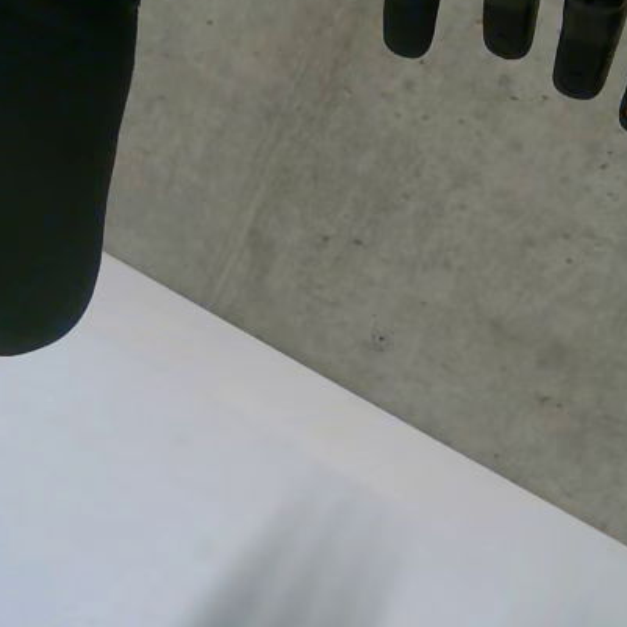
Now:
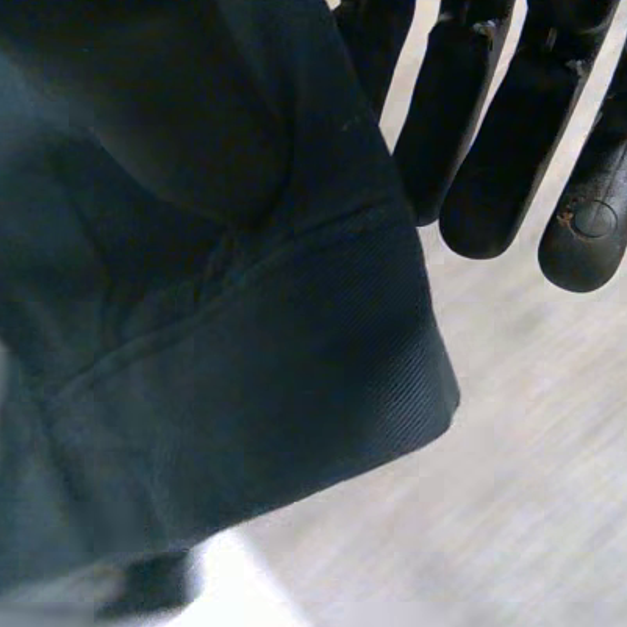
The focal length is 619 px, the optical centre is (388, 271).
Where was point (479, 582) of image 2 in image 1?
[538, 326]
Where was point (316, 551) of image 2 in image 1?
[398, 359]
